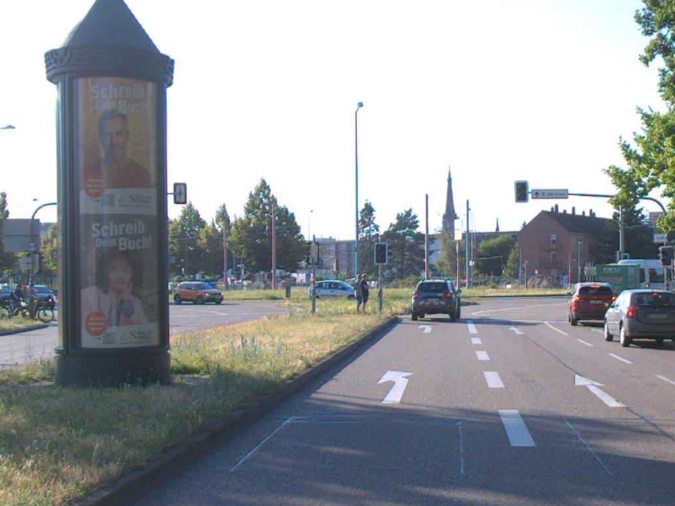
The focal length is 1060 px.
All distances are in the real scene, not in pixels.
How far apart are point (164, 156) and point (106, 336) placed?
2.47 meters

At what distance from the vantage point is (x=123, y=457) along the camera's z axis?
826cm

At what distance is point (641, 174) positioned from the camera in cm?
3285

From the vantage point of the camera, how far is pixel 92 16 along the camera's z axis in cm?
1490

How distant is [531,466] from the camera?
9.05 metres

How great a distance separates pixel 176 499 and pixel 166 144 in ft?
25.9

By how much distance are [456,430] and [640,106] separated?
25817 millimetres

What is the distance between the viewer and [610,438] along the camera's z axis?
10.8 metres

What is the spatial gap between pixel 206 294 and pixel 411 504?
66.4 m

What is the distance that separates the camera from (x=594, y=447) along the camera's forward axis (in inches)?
396

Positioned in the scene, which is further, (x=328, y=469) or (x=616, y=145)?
(x=616, y=145)

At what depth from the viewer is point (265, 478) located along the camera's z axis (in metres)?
8.72

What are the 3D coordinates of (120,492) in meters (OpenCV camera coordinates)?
(-1.48, 1.57, 7.45)

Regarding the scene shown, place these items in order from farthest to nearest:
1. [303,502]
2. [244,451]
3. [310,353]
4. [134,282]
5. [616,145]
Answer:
[616,145] > [310,353] > [134,282] > [244,451] > [303,502]

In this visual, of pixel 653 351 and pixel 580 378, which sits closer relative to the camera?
pixel 580 378

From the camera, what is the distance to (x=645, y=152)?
107 feet

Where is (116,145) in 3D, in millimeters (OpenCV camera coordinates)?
(-2902, -1347, 14493)

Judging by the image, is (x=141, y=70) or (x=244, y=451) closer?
(x=244, y=451)

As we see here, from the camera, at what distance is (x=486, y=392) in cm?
1531

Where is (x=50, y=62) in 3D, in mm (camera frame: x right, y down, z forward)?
(-3776, -2408, 14631)

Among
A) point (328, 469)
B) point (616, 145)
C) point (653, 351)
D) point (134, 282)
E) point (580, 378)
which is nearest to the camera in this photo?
point (328, 469)

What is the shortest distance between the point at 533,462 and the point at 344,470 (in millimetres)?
1697

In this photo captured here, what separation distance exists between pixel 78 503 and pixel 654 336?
22633mm
